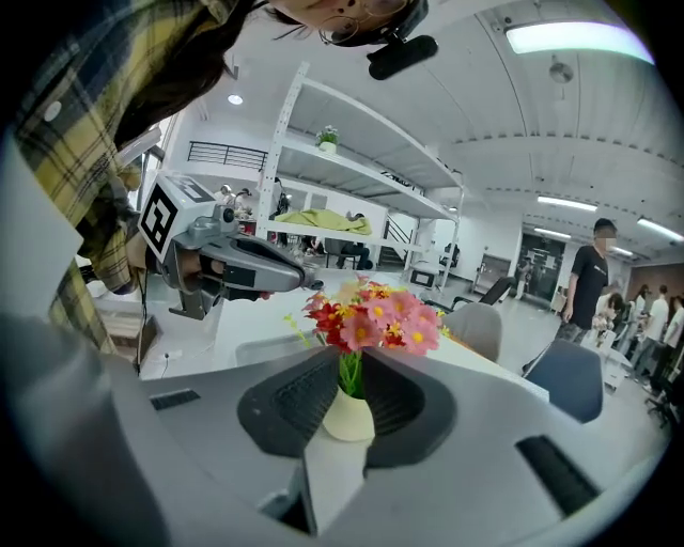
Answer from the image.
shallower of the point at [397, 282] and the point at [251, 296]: The point at [251, 296]
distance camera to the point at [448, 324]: 866 millimeters
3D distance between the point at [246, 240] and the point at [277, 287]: 75 millimeters
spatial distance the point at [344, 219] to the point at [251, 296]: 975 millimeters
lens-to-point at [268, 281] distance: 161 millimeters
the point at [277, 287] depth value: 168 millimeters
